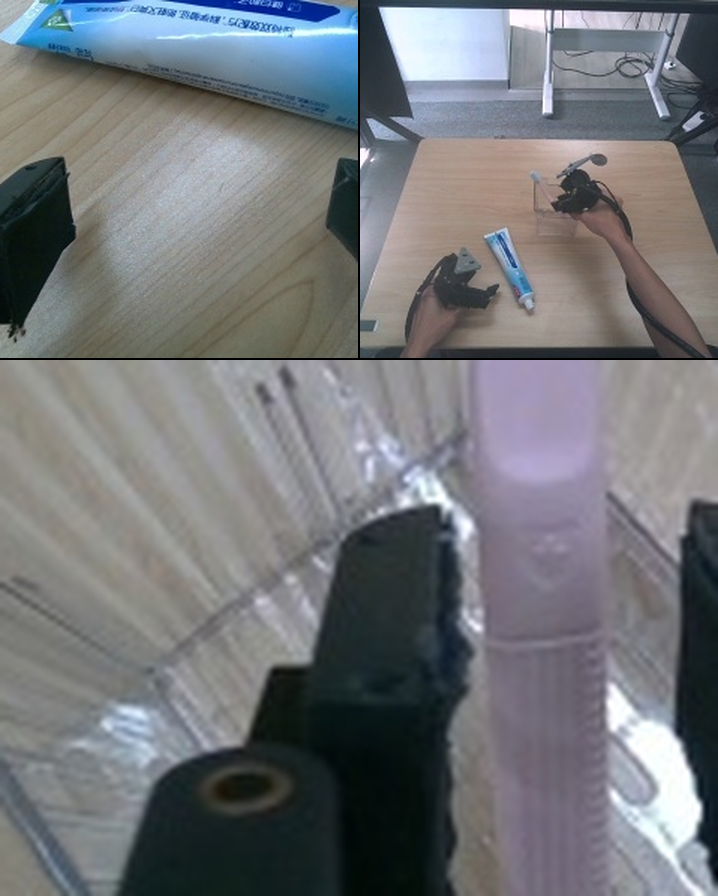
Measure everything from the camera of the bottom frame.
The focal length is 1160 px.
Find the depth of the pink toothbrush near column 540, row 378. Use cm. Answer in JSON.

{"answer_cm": 8.4}

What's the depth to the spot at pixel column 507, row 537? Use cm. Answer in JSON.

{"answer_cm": 8.6}

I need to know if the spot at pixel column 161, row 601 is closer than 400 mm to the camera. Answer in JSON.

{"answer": true}

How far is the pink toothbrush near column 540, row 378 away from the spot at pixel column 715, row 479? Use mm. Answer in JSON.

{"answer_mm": 110}

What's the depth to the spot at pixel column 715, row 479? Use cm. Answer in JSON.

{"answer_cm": 18.4}

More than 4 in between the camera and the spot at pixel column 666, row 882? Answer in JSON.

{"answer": true}

